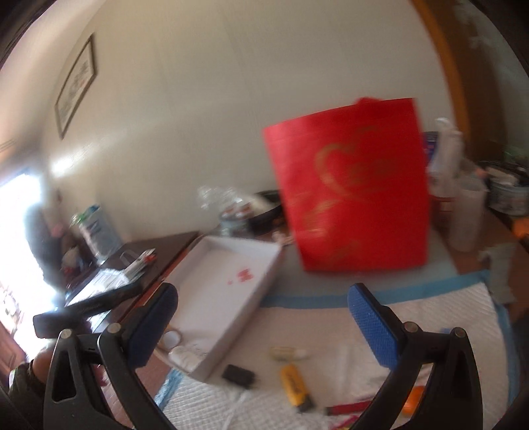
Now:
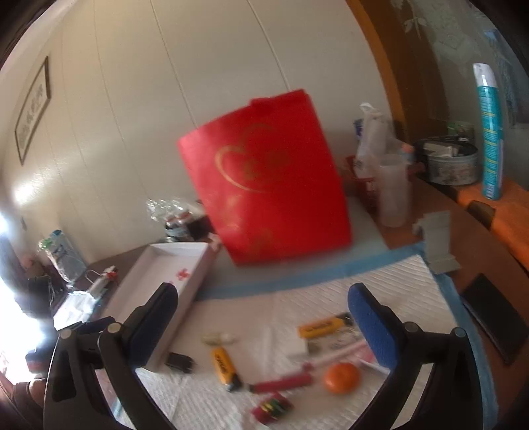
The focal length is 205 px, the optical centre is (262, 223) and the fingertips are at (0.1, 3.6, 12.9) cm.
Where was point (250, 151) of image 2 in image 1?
[358, 154]
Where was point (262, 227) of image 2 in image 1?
[351, 237]
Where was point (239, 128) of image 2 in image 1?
[349, 127]
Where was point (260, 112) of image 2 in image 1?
[372, 113]
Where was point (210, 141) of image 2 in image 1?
[314, 135]
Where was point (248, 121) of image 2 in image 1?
[359, 120]
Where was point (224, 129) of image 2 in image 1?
[334, 125]
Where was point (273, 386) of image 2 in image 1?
[347, 408]
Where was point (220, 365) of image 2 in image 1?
[291, 384]
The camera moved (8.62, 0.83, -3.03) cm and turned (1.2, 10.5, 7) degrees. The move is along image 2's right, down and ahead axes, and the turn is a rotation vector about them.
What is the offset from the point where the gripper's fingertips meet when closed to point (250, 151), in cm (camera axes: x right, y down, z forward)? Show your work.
In image 1: (358, 154)
Lens distortion: too large to triangulate
Estimated depth: about 28.2 cm
Right of the camera: about -1.8 cm
Down from the camera: about -10.4 cm
From the fingertips = (right, down, depth) - fingertips = (-1.8, -10.4, 28.2) - (0.1, 3.6, 12.9) = (-1.9, -14.0, 15.3) cm
Between the fingers? no
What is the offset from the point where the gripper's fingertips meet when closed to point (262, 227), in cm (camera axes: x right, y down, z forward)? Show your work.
In image 1: (351, 237)
Lens distortion: too large to triangulate
Estimated depth: about 35.4 cm
Right of the camera = (x - centre x) * depth / focal length = (262 - 262) * 35.4 / 205 = 0.0 cm
Down from the camera = (y - centre y) * depth / focal length = (227 - 223) * 35.4 / 205 = 0.7 cm
From the fingertips = (right, down, depth) - fingertips = (0.0, 0.7, 35.4) - (0.1, 3.6, 12.9) = (-0.1, -2.9, 22.5) cm
Between the fingers? no
